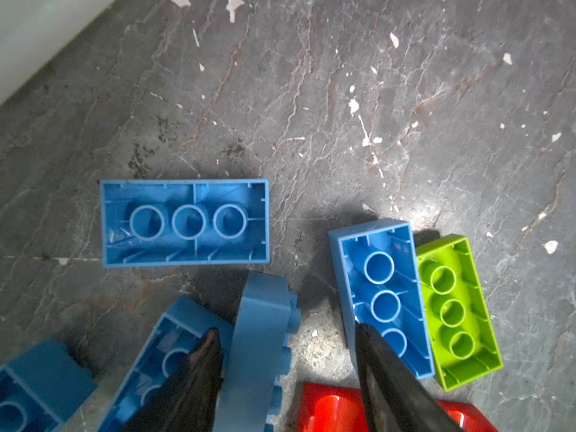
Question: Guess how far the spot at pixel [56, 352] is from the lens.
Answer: It's 0.113 m away.

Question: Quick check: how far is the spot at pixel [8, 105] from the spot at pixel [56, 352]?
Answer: That's roughly 0.106 m.

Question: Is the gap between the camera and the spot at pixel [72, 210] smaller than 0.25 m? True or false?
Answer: true

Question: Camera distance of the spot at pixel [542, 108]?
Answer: Roughly 0.125 m from the viewpoint.

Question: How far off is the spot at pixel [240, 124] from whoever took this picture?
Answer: The camera is 0.117 m from the spot at pixel [240, 124].

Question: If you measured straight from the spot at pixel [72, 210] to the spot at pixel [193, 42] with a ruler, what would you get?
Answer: Looks like 0.093 m.

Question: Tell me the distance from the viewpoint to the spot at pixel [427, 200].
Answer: Estimated at 0.125 m.

